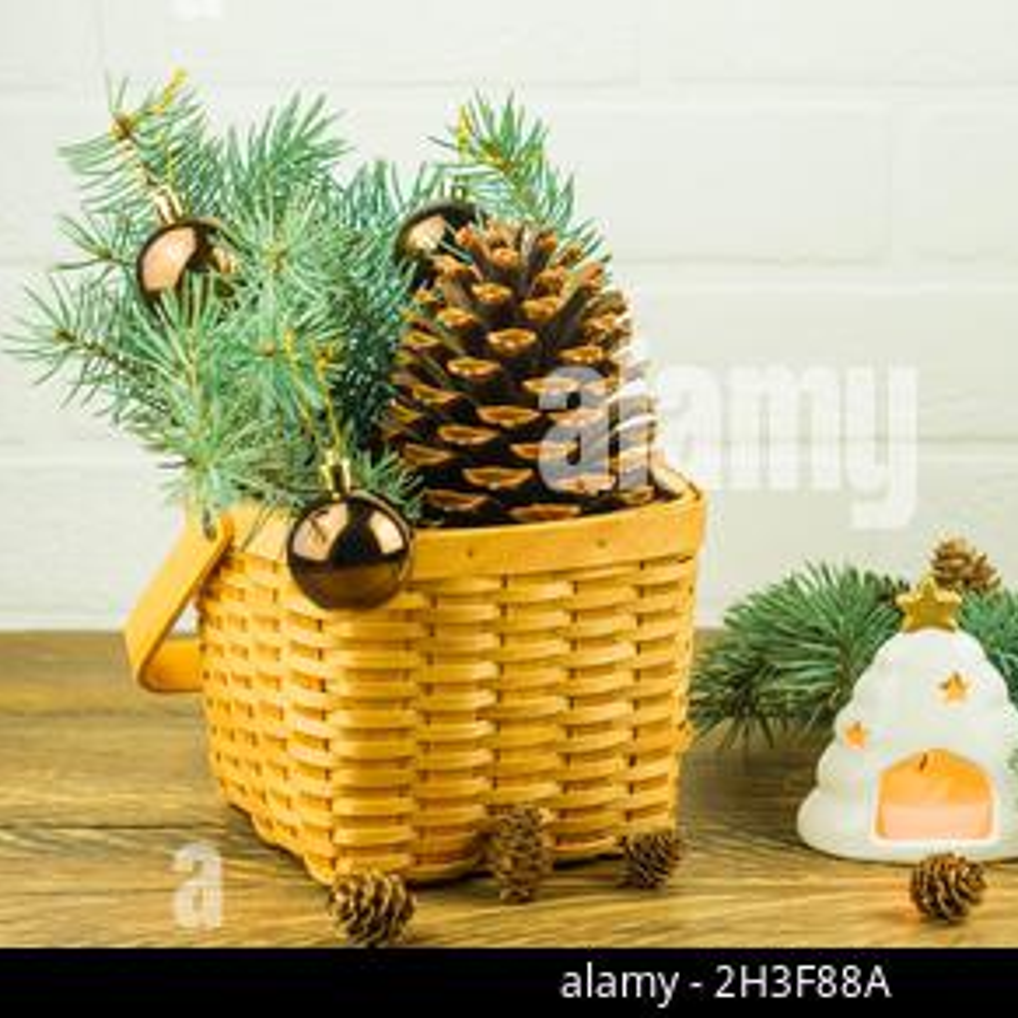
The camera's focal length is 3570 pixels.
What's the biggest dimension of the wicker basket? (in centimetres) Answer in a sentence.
It comes to about 17.3 cm.
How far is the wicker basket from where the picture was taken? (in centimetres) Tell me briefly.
Maybe 111.7 cm.
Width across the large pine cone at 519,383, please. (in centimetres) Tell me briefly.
7.9 cm, roughly.
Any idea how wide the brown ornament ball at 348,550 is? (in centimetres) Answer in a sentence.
My estimate is 3.6 cm.
